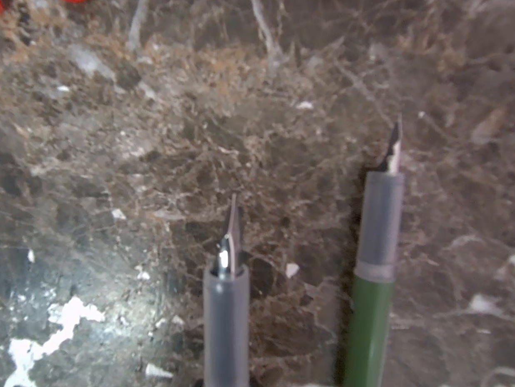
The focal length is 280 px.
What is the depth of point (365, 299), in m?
0.089
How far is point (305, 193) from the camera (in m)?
0.093
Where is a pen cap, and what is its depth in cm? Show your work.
Location: (383, 196)
Opposite edges: (373, 281), (385, 172)
Apparent size = √((385 - 373)² + (281 - 172)²) = 110 px
Real size ≈ 3.1 cm
Distance = focal length × real size / apparent size = 280 × 3.1 / 110 = 7.9 cm
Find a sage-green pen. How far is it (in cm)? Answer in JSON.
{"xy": [375, 269], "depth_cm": 8.7}
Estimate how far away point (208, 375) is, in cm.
7.4
